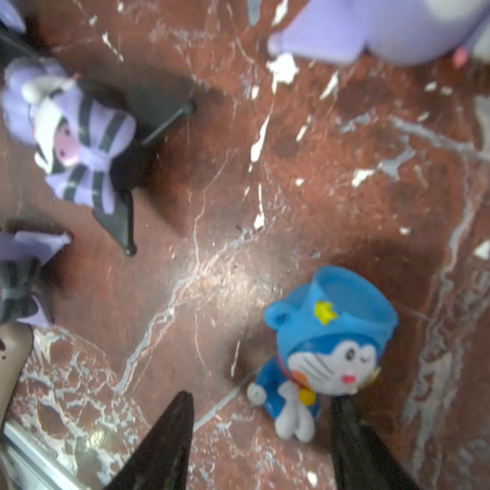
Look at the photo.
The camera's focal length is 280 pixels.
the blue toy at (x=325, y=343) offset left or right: 1.7 centimeters right.
